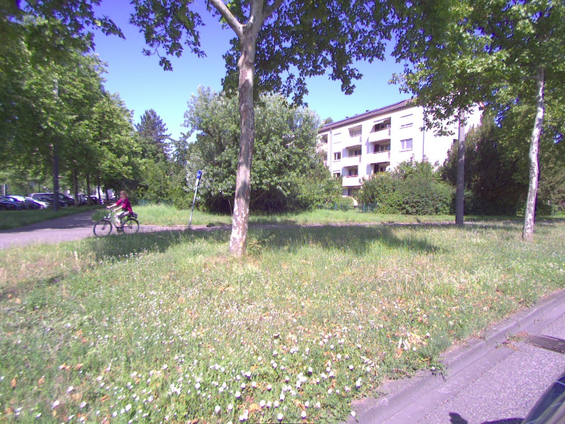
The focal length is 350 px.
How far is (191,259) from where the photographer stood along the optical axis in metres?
6.83

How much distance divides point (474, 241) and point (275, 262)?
8.15m

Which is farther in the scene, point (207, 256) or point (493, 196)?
point (493, 196)

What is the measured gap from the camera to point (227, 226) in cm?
1965

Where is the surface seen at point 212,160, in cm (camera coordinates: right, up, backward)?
(-464, 327, -2327)

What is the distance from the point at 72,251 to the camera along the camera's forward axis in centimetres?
889

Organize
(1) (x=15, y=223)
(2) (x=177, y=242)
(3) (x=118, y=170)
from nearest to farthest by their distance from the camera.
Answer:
(2) (x=177, y=242), (1) (x=15, y=223), (3) (x=118, y=170)

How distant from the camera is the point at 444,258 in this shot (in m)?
8.38

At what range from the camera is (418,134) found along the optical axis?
40.2 metres

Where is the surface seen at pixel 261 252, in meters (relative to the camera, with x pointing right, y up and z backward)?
(-0.48, -0.89, -8.03)

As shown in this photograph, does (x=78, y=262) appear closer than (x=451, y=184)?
Yes

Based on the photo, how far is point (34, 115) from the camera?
79.1 feet

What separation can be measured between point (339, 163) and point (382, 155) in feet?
31.9

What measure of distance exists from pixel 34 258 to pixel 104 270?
9.86 feet

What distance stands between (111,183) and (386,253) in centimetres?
3791

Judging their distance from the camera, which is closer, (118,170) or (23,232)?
(23,232)

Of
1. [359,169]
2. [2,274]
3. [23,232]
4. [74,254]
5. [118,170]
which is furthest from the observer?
[359,169]

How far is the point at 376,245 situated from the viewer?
10.3m

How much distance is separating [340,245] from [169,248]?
15.9 feet

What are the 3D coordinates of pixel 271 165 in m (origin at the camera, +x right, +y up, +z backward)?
(-0.71, 2.85, -22.53)

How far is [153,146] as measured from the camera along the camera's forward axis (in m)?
59.6

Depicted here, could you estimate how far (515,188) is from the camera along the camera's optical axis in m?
34.6

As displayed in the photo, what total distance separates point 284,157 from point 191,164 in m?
7.09
